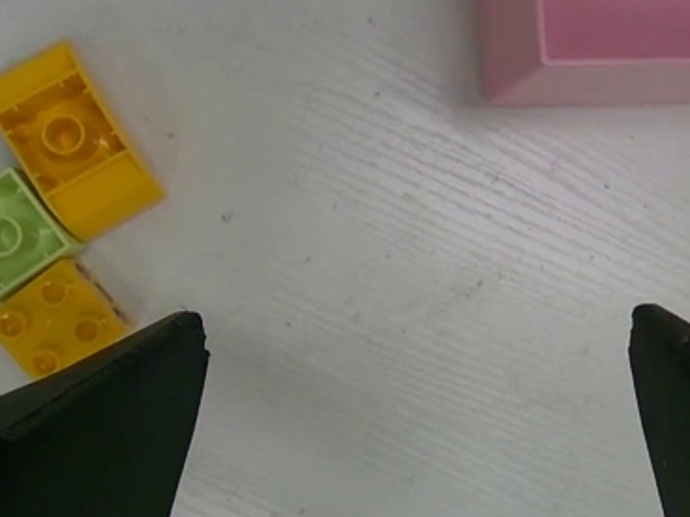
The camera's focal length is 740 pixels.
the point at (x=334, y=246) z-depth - 0.276 m
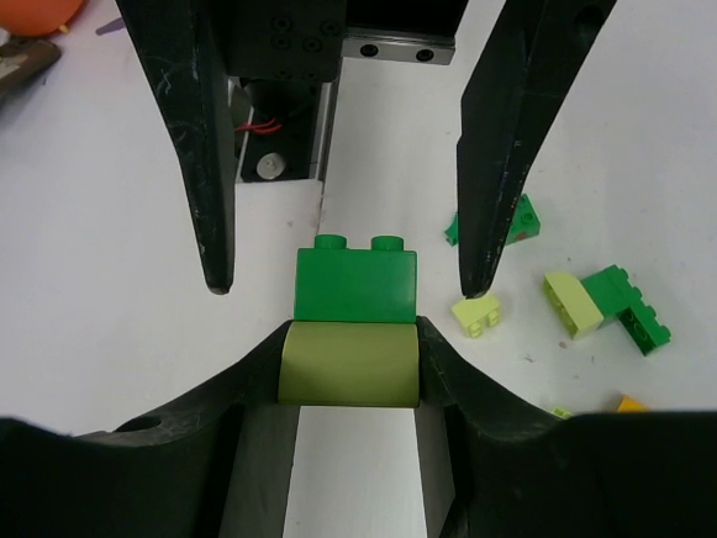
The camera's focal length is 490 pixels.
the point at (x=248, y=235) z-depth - 0.467 m
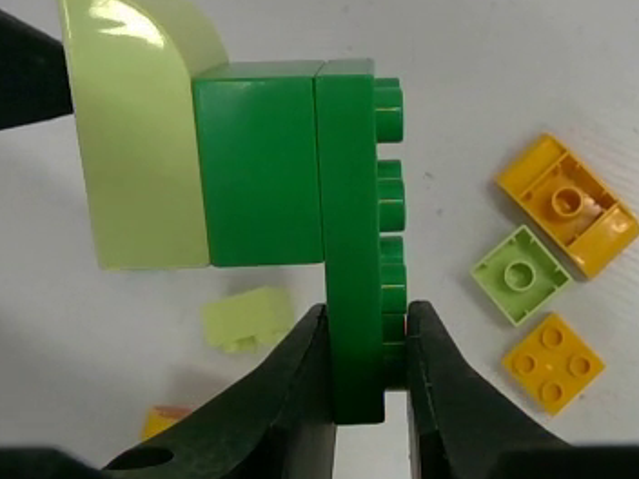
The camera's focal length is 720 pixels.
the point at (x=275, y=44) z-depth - 0.360 m
